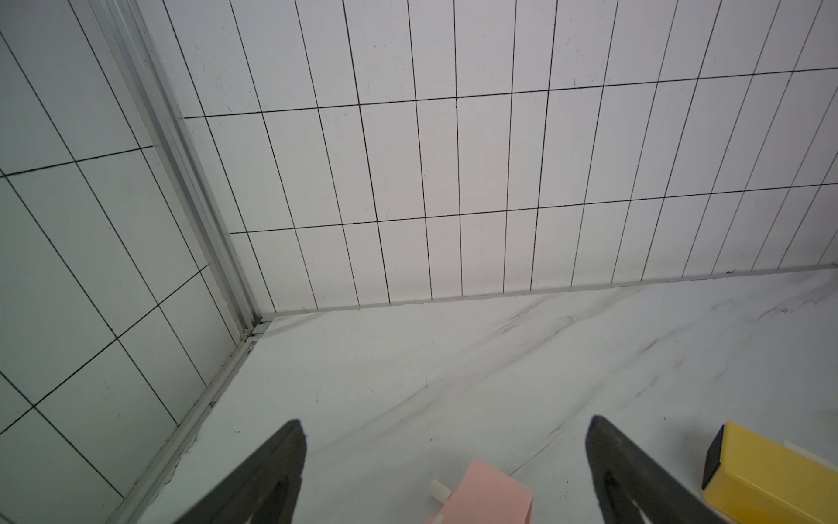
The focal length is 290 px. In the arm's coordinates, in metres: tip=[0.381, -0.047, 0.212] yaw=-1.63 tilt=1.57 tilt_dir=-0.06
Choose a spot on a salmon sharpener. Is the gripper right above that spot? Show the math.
Salmon sharpener: pixel (481, 494)
Where the gripper would land: below the picture
Offset right in the picture ~ 0.027 m
Offset up in the picture ~ 0.055 m
Picture right, in the arm's axes = (cos(yaw), sin(yaw)) = (cos(-1.63), sin(-1.63)) = (-0.059, -0.998)
Picture up, in the arm's axes = (-sin(yaw), cos(yaw)) = (0.998, -0.059)
Move = offset right * picture right + offset up * picture up = 0.027 * (-0.059, -0.998) + 0.055 * (0.998, -0.059) = (0.053, -0.030) m
Goal = tip + move = (0.381, -0.047) + (0.053, -0.030) = (0.434, -0.077) m
Distance to move = sqrt(0.053**2 + (-0.030)**2) = 0.061 m
Lined up (within 0.02 m)? 0.061 >= 0.02, so no
